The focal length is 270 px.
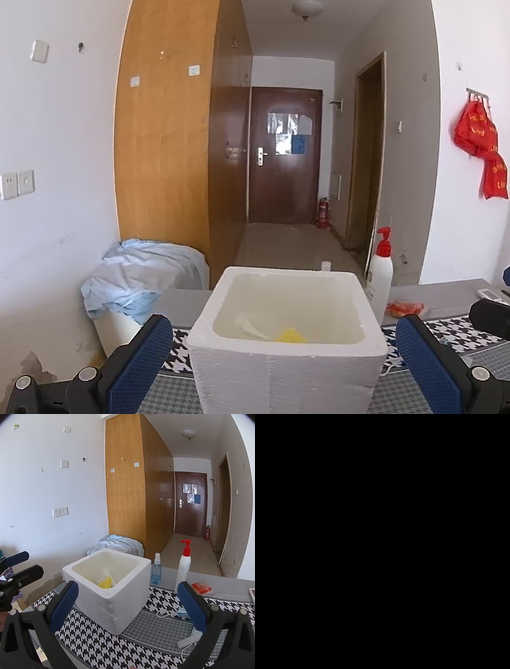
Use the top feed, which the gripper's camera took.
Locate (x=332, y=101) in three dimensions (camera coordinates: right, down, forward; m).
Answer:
(1.096, -1.597, 3.684)

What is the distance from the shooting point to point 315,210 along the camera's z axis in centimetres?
401.5

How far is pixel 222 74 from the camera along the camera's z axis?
5.308ft

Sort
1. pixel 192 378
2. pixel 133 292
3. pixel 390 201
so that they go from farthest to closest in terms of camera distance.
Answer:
pixel 390 201 > pixel 133 292 > pixel 192 378

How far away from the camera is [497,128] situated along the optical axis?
1.157 m

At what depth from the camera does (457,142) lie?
46.30 inches

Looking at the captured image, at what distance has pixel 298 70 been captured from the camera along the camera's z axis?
363.6cm

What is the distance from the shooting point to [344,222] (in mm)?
3048

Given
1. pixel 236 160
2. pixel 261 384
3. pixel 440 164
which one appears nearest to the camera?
pixel 261 384

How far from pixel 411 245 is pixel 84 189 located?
1939 millimetres

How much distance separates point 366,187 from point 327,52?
205.2 centimetres

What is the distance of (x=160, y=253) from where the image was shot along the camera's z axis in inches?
55.14

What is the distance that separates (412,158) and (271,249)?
1.881 meters

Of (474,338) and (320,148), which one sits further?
(320,148)

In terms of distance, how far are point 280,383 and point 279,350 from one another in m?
0.038

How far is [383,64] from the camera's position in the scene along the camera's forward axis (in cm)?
190.1

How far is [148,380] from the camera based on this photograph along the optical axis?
7.9 centimetres

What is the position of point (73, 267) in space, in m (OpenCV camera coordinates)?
(-0.879, 0.258, 1.060)

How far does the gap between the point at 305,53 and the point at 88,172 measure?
3.373 meters

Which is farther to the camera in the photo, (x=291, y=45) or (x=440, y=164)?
(x=291, y=45)

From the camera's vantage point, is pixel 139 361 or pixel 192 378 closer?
pixel 139 361

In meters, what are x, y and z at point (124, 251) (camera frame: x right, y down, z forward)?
(-0.762, 0.234, 1.424)

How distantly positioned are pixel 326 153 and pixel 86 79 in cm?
338.1
